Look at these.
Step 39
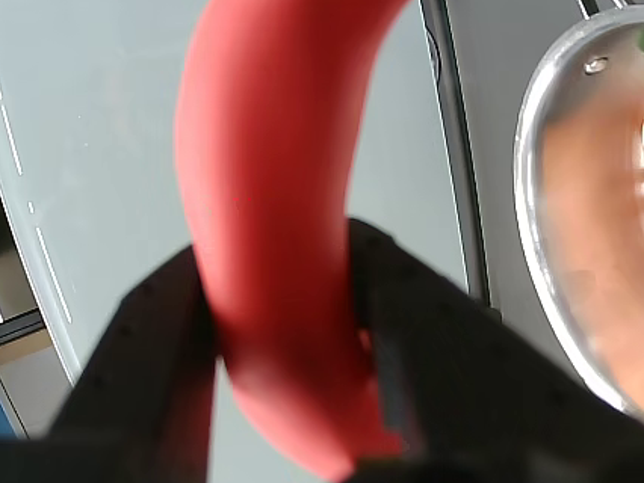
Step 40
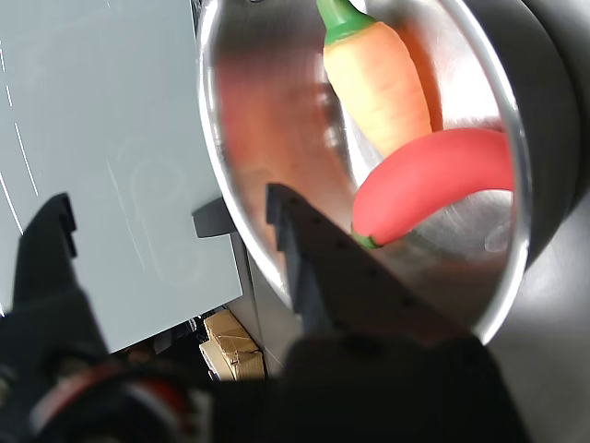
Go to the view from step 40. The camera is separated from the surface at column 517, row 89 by 3 in.
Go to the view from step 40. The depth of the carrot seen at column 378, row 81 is 8 in.
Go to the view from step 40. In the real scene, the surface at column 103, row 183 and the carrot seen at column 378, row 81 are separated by 14 in, point to point.
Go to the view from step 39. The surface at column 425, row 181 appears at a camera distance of 22 in.
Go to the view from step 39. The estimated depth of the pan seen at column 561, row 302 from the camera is 13 in.
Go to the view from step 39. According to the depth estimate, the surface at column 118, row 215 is 18 in from the camera.
